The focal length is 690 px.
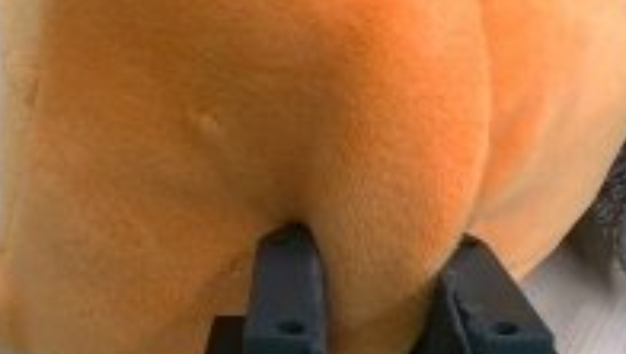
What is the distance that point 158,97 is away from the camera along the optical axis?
88 millimetres

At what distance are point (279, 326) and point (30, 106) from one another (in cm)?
4.5

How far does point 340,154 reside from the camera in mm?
87

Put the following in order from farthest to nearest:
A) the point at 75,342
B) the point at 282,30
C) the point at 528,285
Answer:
the point at 528,285 → the point at 75,342 → the point at 282,30

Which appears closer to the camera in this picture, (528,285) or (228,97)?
(228,97)

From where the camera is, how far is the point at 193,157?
9.1 centimetres

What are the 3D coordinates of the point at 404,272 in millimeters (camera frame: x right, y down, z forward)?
(12, 13, 90)

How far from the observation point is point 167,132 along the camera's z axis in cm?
9.0

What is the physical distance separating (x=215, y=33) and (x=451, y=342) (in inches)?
1.80

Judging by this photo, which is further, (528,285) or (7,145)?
(528,285)

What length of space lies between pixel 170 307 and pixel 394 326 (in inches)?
1.29

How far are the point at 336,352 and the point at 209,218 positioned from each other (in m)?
0.026

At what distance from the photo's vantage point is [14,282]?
0.352 ft

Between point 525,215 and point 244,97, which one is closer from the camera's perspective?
point 244,97

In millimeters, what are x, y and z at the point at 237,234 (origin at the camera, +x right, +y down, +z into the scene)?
(-11, 8, 96)

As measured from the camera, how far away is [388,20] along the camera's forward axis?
0.081 metres

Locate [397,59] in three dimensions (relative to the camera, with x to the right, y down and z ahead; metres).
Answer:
(0.010, -0.013, 0.082)

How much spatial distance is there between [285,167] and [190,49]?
0.76 inches

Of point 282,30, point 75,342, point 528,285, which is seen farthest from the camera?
point 528,285

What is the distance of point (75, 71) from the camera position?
0.287 feet

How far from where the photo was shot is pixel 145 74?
3.40 inches

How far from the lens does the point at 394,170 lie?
0.085 metres

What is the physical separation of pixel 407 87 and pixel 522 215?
0.157 feet
